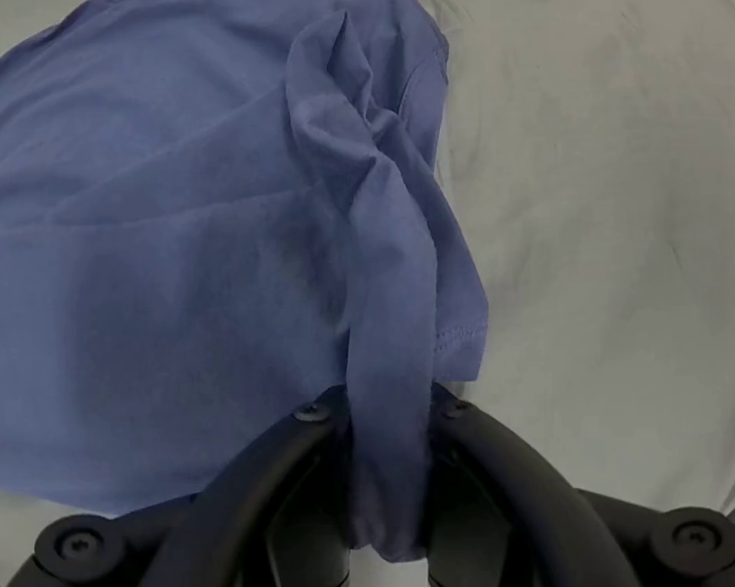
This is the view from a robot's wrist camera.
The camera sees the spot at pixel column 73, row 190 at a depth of 0.20 m.
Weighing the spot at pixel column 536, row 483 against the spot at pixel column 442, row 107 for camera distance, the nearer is the spot at pixel column 536, row 483.
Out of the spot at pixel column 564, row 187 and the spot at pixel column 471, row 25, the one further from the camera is the spot at pixel column 471, row 25.
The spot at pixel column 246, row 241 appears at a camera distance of 0.19 m.
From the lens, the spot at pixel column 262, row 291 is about 0.18 m away.
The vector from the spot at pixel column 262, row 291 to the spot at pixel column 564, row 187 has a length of 0.14 m.
